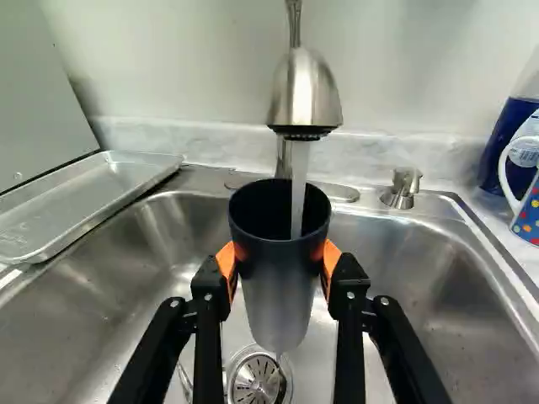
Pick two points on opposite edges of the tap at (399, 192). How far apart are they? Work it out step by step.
Physical size ≈ 6.7 cm
Endpoints: (394, 207), (409, 168)
Apparent size = √((409 - 394)² + (207 - 168)²) = 42 px
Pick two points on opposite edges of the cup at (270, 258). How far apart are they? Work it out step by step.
Physical size ≈ 16.0 cm
Endpoints: (257, 342), (284, 179)
Apparent size = √((284 - 257)² + (342 - 179)²) = 165 px
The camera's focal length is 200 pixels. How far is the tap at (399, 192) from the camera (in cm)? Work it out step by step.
Distance from the camera = focal length · physical size / apparent size = 200 · 6.7 / 42 = 31.9 cm
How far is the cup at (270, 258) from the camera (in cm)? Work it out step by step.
Distance from the camera = focal length · physical size / apparent size = 200 · 16.0 / 165 = 19.4 cm
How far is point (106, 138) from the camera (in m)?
0.510
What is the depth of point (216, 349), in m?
0.096
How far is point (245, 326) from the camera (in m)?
0.391
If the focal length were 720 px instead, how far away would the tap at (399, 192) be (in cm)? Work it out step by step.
Distance from the camera = focal length · physical size / apparent size = 720 · 6.7 / 42 = 114.9 cm
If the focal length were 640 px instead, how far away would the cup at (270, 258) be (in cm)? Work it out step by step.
Distance from the camera = focal length · physical size / apparent size = 640 · 16.0 / 165 = 62.1 cm
